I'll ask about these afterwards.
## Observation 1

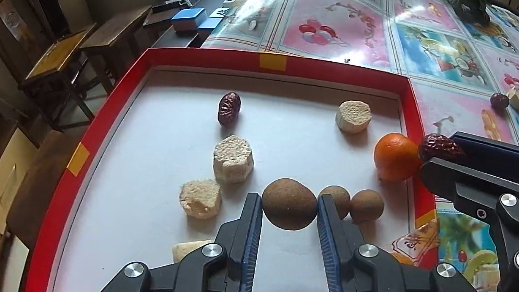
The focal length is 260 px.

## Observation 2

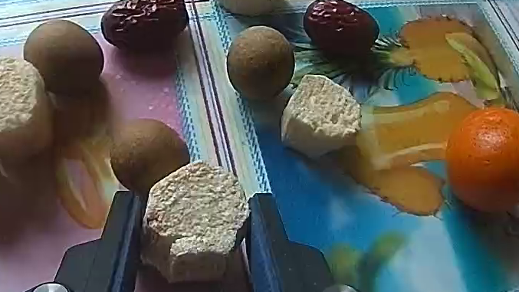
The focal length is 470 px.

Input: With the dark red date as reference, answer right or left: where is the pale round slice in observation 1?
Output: Right
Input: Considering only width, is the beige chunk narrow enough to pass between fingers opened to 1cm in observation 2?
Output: No
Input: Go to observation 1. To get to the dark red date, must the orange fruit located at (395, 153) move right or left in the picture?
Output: Left
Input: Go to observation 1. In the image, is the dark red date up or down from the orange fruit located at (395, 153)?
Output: Up
